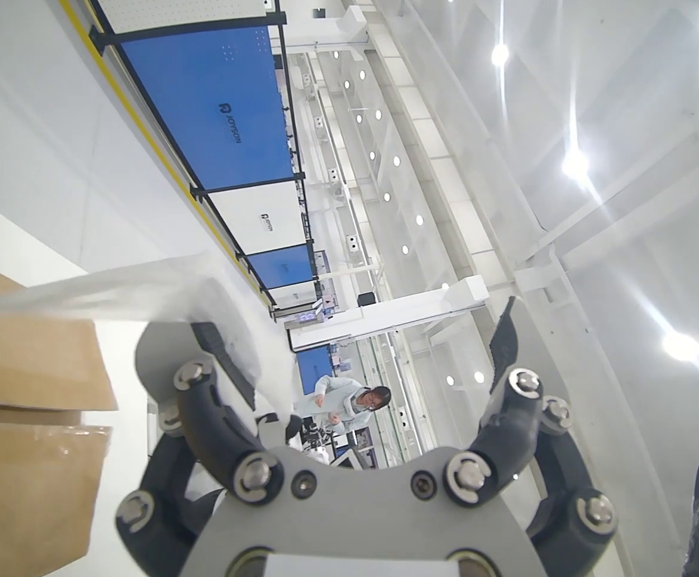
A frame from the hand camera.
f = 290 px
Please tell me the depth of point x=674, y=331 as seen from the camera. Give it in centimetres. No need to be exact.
~311 cm.
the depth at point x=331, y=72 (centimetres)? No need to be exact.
~793 cm.
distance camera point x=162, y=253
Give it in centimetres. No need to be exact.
~204 cm.
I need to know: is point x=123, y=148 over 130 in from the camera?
No.
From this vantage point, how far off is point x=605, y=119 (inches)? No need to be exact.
~132 in.
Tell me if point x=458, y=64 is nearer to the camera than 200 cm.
No.
